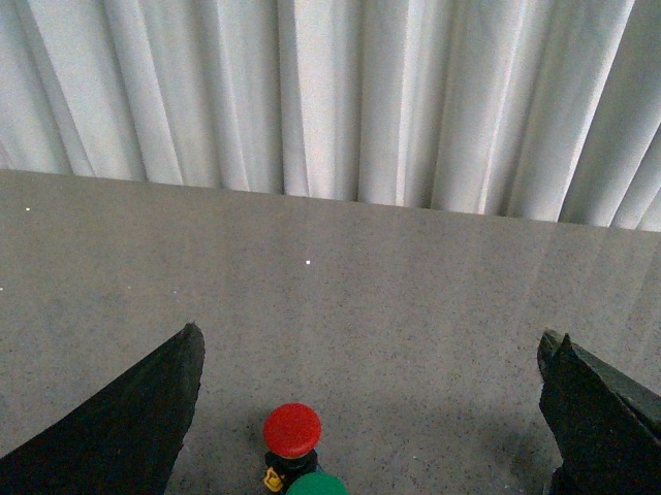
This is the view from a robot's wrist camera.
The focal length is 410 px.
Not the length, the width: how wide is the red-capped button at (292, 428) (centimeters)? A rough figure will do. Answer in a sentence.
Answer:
Width-wise, the red-capped button at (292, 428) comes in at 4 centimeters.
